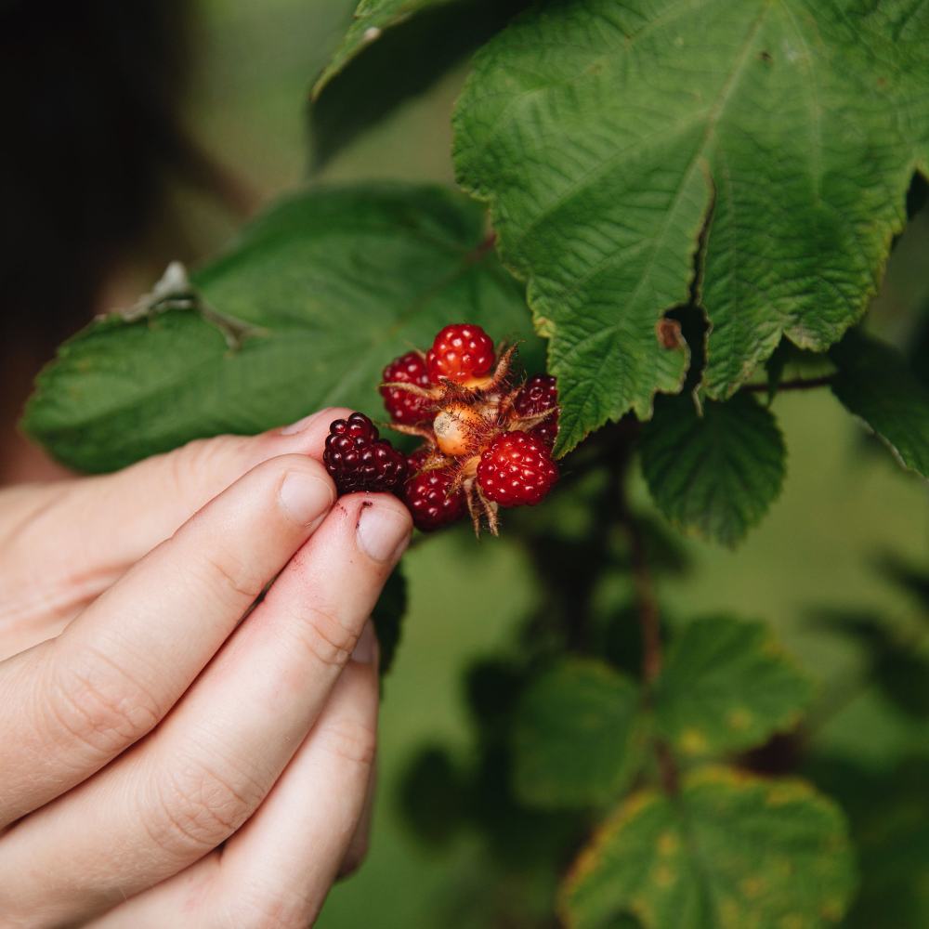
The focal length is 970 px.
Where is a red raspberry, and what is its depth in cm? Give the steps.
Position in the image: (361, 457)
Edges: (329, 429), (399, 486)
Size in the image = sqrt((399 - 329)**2 + (486 - 429)**2) = 90 px
Real size ~ 1.4 cm
Depth = focal length * real size / size in the image = 970 * 1.4 / 90 = 15.1 cm
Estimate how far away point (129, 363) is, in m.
0.181
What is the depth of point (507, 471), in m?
0.142
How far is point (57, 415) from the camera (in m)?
0.182
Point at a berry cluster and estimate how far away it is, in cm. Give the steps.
Position in the image: (455, 433)
Edges: (325, 463), (557, 411)
Size in the image = sqrt((557 - 325)**2 + (463 - 411)**2) = 238 px
Real size ~ 3.7 cm
Depth = focal length * real size / size in the image = 970 * 3.7 / 238 = 15.1 cm
